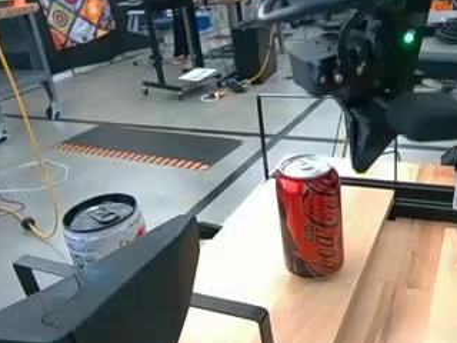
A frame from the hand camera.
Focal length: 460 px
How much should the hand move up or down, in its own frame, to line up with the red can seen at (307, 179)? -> 4.7 inches down
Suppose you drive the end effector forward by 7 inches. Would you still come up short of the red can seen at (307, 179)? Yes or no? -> yes
